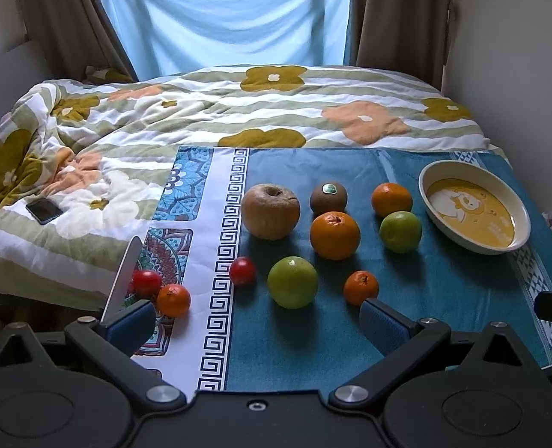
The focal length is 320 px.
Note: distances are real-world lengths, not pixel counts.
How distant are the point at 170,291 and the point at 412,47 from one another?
5.704 ft

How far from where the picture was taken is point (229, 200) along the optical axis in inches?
18.86

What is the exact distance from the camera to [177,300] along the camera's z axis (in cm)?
32.8

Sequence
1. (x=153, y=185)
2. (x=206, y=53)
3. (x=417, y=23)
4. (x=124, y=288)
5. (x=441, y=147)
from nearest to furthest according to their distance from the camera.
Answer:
(x=124, y=288) < (x=153, y=185) < (x=441, y=147) < (x=417, y=23) < (x=206, y=53)

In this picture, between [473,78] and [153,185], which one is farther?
[473,78]

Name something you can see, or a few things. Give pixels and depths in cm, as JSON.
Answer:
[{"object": "floral quilt", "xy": [220, 113], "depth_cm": 111.9}, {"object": "phone", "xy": [43, 211], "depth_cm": 75.6}, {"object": "brown apple", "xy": [270, 211], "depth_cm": 38.0}, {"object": "white card", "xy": [123, 275], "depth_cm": 34.4}, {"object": "kiwi", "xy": [328, 197], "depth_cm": 42.8}, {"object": "blue cloth", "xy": [348, 343], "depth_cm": 31.8}]

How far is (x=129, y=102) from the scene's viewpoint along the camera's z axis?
3.716 feet

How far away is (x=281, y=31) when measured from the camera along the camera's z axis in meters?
1.536

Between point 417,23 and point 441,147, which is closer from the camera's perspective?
point 441,147

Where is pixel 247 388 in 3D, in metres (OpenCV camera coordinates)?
(-0.027, 0.161, 0.283)

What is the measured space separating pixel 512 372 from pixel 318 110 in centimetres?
112.0

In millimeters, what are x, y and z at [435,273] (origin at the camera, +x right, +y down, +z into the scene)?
(208, 63, 376)

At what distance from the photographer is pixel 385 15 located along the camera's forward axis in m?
1.297

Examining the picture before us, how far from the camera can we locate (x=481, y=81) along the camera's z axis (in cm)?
113.9

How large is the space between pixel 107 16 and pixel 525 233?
6.335 ft

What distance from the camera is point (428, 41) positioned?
4.526 feet

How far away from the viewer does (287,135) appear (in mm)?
962

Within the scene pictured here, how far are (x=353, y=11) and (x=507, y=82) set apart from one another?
2.822 ft
